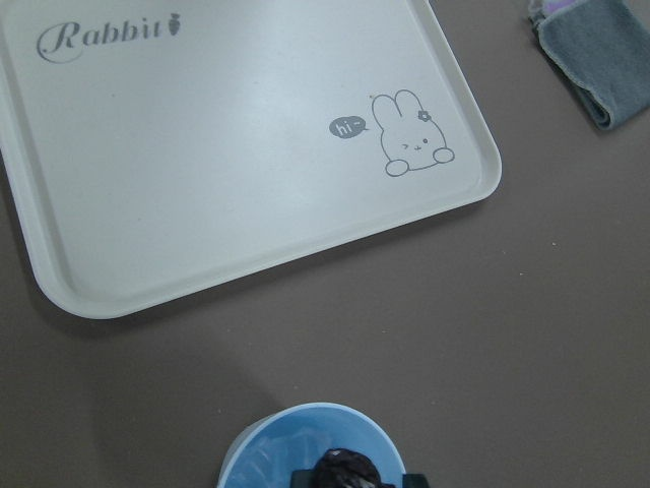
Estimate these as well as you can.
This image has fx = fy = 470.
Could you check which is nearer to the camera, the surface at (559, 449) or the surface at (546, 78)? The surface at (559, 449)
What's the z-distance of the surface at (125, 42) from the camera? 295 millimeters
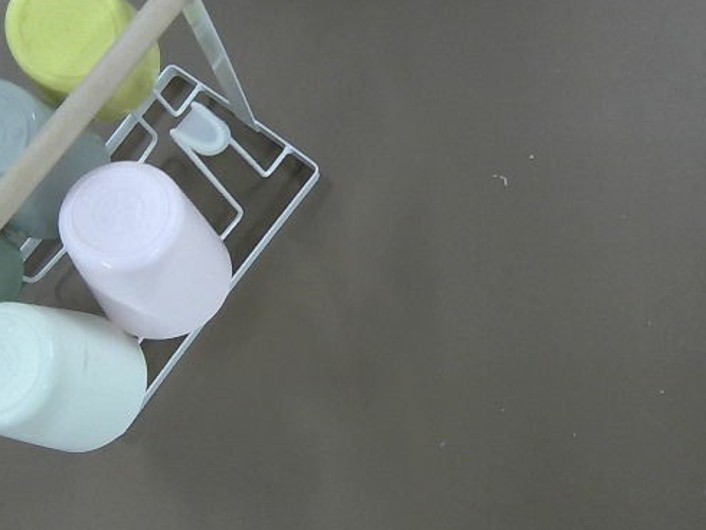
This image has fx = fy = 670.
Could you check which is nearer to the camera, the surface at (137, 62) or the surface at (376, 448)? The surface at (137, 62)
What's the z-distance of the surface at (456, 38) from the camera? 487 millimeters
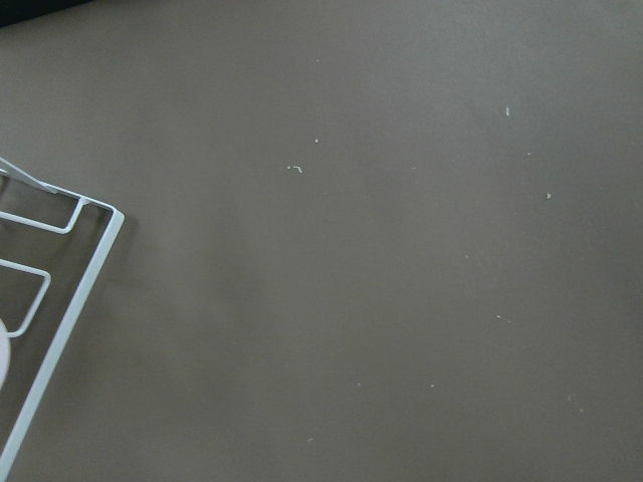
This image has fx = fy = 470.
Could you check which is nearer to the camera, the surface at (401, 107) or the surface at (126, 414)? The surface at (126, 414)
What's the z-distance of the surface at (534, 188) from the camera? 322 millimeters
